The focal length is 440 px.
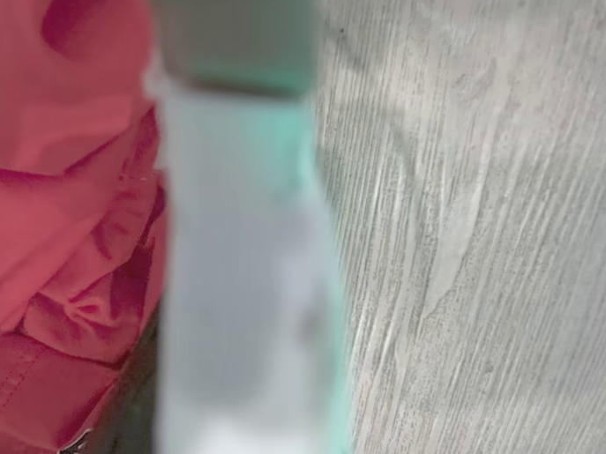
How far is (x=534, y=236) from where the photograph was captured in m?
0.216

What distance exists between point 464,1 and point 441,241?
0.102 m

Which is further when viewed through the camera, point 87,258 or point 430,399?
point 430,399

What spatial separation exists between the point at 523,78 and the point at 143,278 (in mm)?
176

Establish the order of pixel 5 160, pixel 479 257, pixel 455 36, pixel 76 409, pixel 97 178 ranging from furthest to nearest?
1. pixel 479 257
2. pixel 455 36
3. pixel 76 409
4. pixel 97 178
5. pixel 5 160

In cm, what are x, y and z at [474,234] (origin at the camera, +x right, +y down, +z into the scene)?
(7.5, 0.3, 21.5)

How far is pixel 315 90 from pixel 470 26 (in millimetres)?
66

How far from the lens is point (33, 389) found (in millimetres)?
157

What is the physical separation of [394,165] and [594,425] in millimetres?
166

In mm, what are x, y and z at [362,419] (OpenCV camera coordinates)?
(30, 100, 243)

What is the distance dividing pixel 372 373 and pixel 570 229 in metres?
0.110

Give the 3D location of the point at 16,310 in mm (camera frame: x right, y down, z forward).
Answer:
(-113, 34, 156)

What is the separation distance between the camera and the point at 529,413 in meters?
0.243

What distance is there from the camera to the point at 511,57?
0.193 metres

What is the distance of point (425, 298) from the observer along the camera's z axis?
22.4 centimetres

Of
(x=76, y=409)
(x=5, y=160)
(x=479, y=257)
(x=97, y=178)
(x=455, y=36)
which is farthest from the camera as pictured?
(x=479, y=257)

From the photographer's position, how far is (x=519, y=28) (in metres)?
0.190

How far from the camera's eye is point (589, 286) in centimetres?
22.4

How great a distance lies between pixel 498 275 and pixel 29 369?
208 millimetres

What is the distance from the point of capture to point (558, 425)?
0.246m

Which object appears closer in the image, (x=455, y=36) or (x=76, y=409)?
(x=76, y=409)

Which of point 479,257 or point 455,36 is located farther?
point 479,257

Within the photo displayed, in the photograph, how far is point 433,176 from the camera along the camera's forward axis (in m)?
0.207
